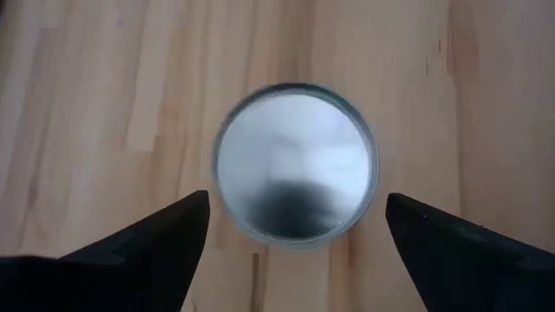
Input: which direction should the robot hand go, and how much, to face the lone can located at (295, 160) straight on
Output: 0.003 m left, 0.014 m up
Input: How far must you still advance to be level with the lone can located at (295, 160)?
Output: 0.014 m
